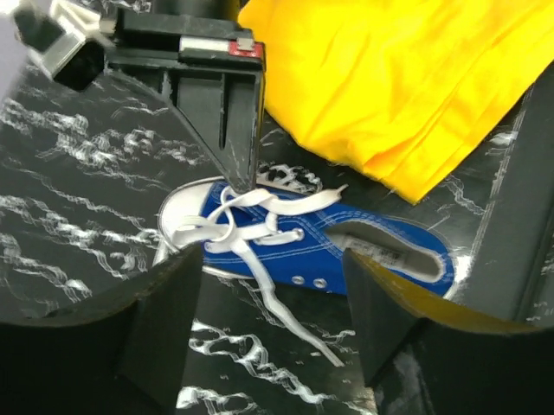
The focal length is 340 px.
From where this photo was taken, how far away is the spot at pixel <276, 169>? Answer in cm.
32.6
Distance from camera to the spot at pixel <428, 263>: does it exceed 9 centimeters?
Yep
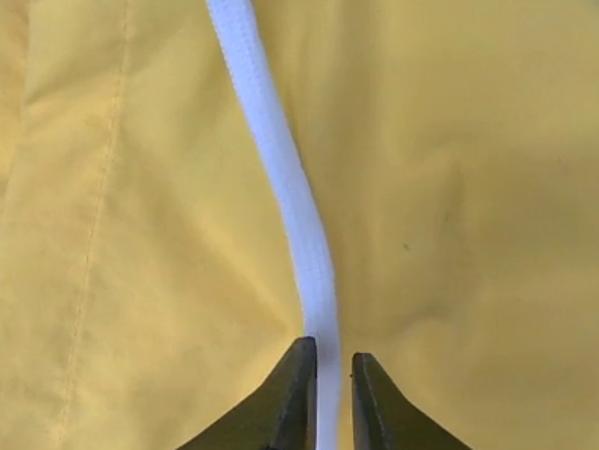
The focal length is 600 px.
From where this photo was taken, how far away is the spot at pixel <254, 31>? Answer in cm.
13.6
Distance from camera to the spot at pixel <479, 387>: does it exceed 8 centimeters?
Yep
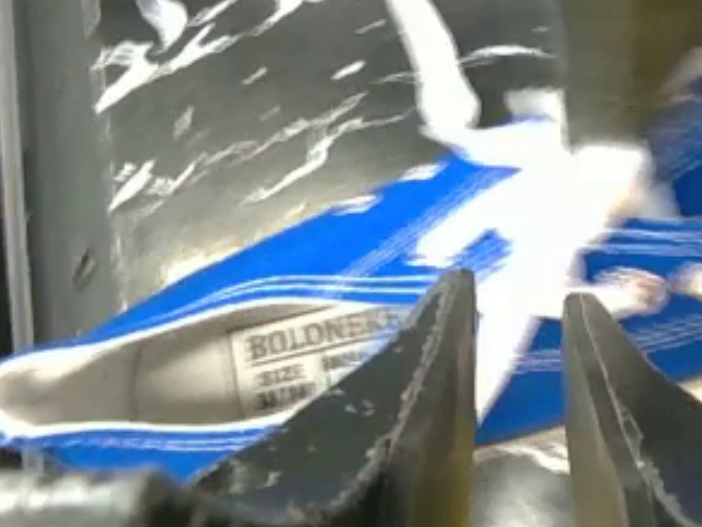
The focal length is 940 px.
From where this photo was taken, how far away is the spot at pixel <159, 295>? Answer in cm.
23.2
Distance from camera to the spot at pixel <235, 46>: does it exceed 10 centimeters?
Yep
